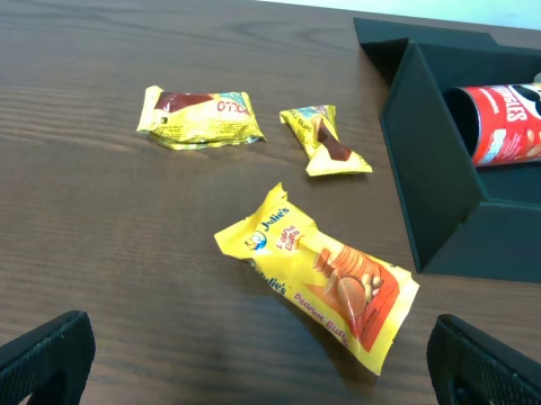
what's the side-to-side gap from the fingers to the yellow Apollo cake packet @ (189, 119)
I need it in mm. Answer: Left: 56 millimeters.
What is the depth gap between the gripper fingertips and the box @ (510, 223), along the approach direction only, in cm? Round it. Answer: 11 centimeters.
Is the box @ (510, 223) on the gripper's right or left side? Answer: Right.
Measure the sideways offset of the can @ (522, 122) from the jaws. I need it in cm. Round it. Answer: Right: 20 centimeters.
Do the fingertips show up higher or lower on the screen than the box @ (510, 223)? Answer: Lower.
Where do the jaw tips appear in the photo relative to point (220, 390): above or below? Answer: Above.
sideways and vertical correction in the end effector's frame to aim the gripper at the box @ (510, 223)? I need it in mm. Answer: Right: 141 millimeters and down: 27 millimeters.
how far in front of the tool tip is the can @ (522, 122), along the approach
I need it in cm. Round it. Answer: 20 centimeters.
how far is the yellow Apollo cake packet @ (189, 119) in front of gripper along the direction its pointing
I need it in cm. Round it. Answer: 23 centimeters.
